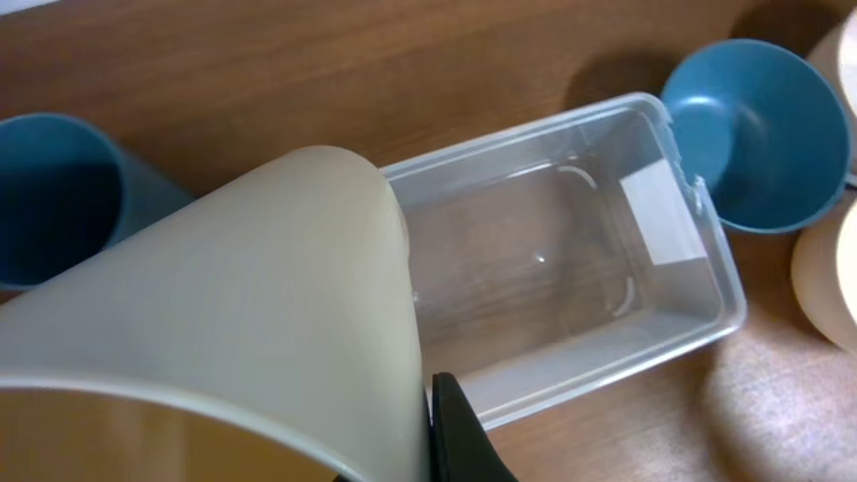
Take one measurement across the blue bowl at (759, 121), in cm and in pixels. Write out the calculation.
Real size ~ 16.8 cm
Edge pixels: (735, 41), (789, 230)
Apparent size = sqrt((789 - 735)**2 + (230 - 41)**2) = 197 px
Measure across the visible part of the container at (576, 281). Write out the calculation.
Real size ~ 18.5 cm
Edge pixels: (515, 127), (601, 385)
Apparent size = sqrt((601 - 515)**2 + (385 - 127)**2) = 272 px
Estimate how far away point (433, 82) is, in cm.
41.9
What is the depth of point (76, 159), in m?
0.262
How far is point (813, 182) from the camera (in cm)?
37.5
